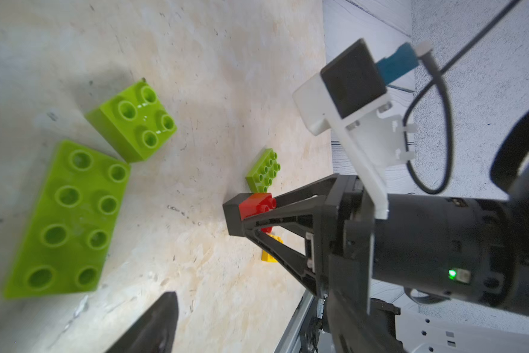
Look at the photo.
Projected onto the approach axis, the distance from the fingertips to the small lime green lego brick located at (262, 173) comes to 15.4 cm.
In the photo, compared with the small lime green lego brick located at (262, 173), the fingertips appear lower.
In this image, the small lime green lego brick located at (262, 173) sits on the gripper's right.
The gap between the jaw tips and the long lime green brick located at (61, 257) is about 8.4 cm.
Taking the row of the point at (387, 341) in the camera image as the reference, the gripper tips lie above it.
